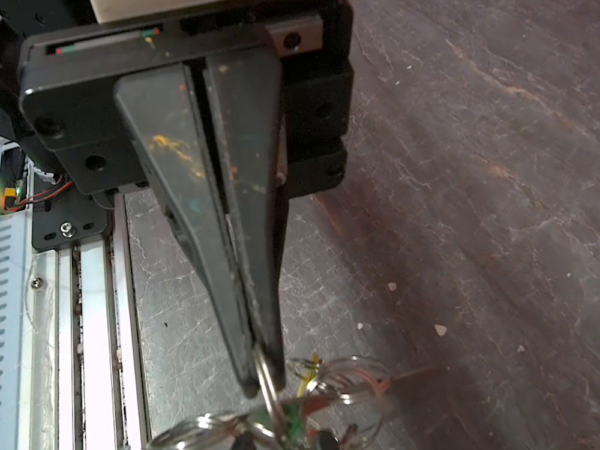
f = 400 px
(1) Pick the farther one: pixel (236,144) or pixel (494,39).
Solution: Pixel (494,39).
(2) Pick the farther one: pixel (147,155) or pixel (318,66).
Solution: Pixel (318,66).
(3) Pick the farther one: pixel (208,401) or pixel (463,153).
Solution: Pixel (463,153).
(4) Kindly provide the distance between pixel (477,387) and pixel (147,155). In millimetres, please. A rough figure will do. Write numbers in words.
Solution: Two hundred ninety-five millimetres.
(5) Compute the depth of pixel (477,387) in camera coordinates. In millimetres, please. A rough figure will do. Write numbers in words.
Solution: Three hundred seven millimetres.
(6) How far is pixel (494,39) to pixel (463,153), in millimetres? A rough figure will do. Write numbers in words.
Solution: One hundred seventy-nine millimetres.
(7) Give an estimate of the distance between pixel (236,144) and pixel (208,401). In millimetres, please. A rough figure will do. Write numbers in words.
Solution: Two hundred forty-six millimetres.
